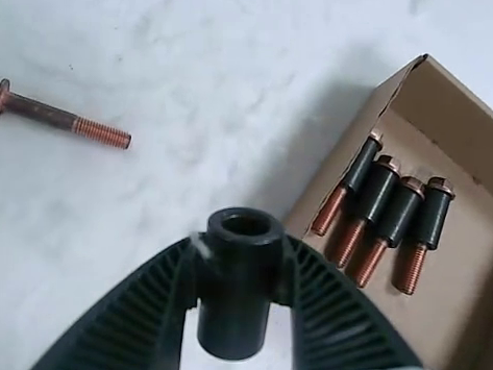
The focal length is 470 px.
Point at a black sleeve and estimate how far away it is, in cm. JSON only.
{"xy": [238, 314], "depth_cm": 12.6}
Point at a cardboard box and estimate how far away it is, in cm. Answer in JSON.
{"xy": [474, 144], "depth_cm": 29.0}
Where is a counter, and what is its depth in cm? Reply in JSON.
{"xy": [177, 3], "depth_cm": 27.9}
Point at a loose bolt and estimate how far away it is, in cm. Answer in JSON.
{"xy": [52, 116], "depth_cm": 23.5}
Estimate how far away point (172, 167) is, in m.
0.257
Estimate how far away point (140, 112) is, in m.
0.258
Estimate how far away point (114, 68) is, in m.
0.259
